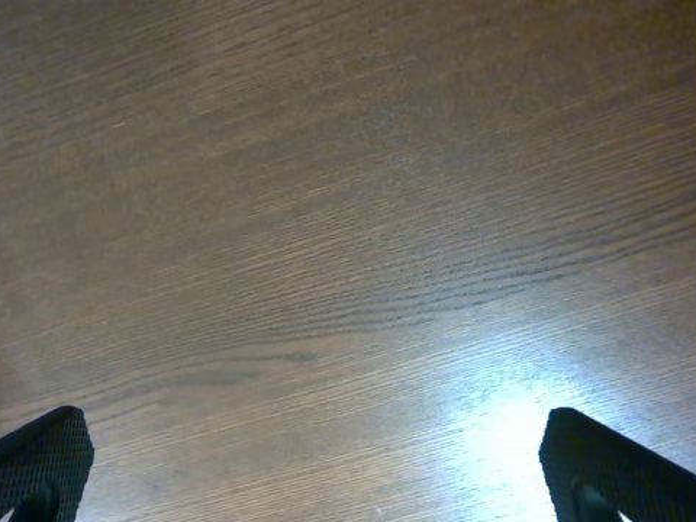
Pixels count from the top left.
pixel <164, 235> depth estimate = 0.273m
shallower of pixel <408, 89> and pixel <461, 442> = pixel <408, 89>
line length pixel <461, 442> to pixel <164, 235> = 0.227m
